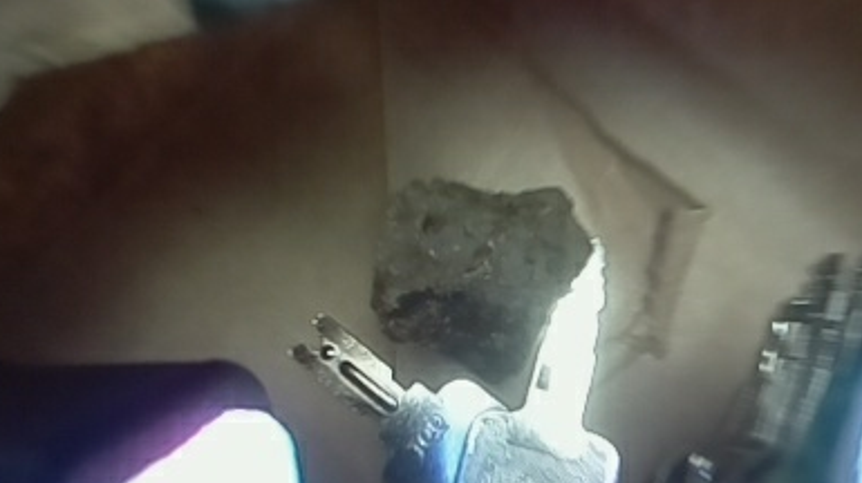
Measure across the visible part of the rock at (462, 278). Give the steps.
True span ~ 3.1 cm
Endpoints: (375, 271), (569, 288)
Span in pixels = sqrt((569 - 375)**2 + (288 - 271)**2) = 195 px
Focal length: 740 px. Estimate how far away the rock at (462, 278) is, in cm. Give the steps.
Depth = focal length * true span / span in pixels = 740 * 3.1 / 195 = 11.8 cm
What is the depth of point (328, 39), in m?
0.140
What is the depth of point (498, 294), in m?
0.109
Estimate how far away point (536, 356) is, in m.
0.124
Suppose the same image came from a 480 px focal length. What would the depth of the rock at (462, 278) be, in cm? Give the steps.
Depth = focal length * true span / span in pixels = 480 * 3.1 / 195 = 7.6 cm
